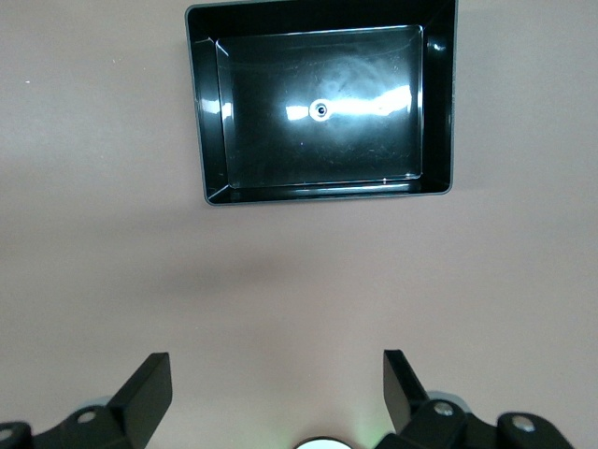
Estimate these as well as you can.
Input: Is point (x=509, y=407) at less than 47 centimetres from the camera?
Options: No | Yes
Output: No
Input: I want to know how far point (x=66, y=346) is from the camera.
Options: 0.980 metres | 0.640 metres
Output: 0.640 metres
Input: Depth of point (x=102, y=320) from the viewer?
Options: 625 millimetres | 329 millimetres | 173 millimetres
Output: 625 millimetres
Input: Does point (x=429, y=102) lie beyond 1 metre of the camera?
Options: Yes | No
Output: No
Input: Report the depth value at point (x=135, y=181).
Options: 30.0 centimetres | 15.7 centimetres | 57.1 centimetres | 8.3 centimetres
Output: 57.1 centimetres
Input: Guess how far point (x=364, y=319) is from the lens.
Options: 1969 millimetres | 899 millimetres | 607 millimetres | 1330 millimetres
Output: 607 millimetres
